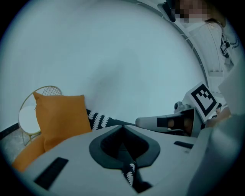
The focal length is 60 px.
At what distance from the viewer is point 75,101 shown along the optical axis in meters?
0.342

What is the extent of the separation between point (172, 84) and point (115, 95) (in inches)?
30.13

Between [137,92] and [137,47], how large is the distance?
491 millimetres

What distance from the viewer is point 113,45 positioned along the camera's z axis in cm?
45.8

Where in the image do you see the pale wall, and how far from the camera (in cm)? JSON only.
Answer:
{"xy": [114, 46], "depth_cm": 46.1}

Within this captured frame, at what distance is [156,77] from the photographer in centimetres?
58.4

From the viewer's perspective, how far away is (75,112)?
0.998ft

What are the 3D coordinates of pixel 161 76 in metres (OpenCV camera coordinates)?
(0.464, -0.245, 0.595)

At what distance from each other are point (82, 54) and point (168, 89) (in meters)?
1.059

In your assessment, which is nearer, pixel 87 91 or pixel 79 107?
pixel 79 107

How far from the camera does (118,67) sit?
0.506 metres

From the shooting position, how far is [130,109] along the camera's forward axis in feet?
1.934

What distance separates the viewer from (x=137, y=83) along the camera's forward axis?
0.561m

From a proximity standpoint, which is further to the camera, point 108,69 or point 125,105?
point 125,105

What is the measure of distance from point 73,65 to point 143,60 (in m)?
0.712

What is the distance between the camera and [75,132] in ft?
0.814

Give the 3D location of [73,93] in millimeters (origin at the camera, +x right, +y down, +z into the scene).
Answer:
(-482, -36, 464)
